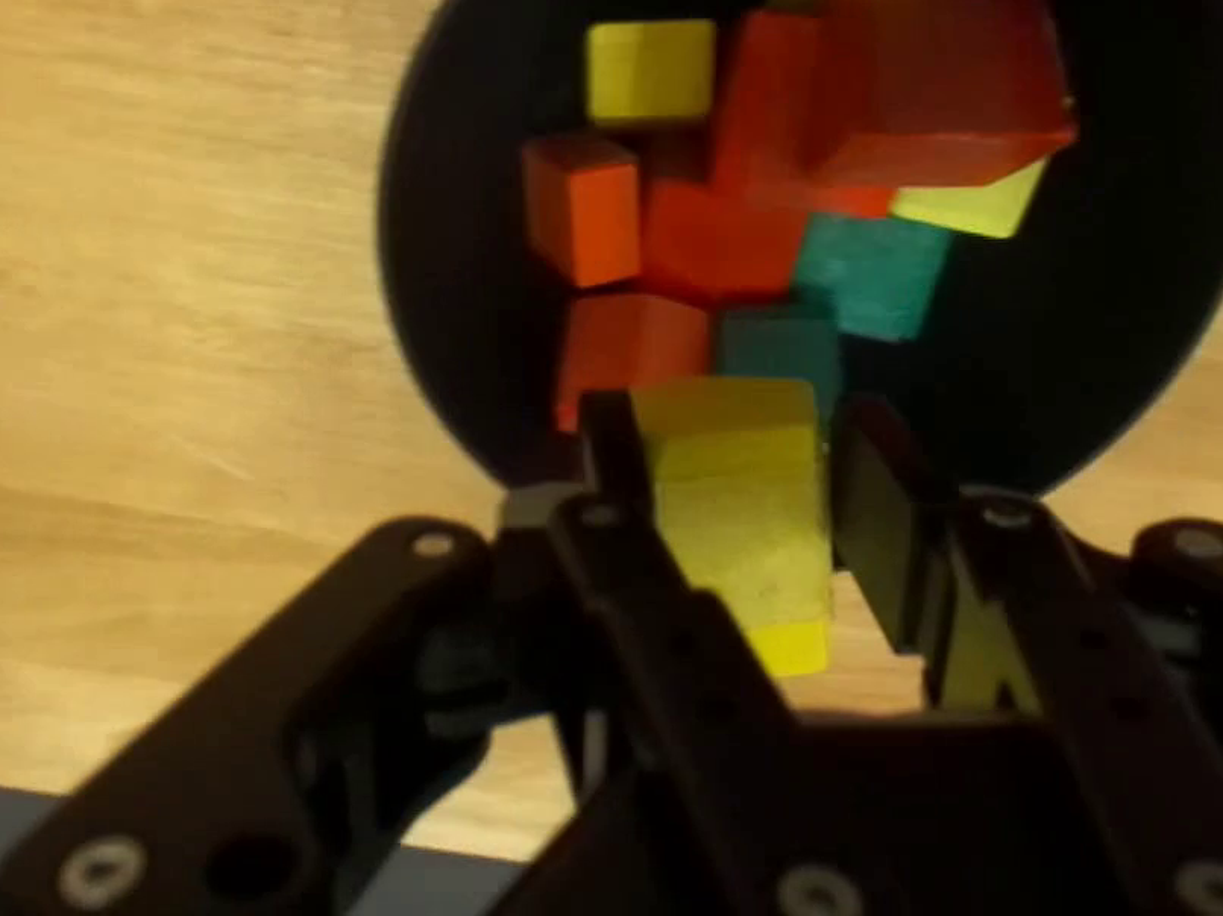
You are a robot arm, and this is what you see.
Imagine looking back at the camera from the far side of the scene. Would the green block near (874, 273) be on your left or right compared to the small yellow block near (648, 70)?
left
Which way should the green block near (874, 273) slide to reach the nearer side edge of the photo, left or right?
right
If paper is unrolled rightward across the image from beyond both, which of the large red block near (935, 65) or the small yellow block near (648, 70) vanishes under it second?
the large red block
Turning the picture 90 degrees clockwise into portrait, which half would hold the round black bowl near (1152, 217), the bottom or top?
bottom
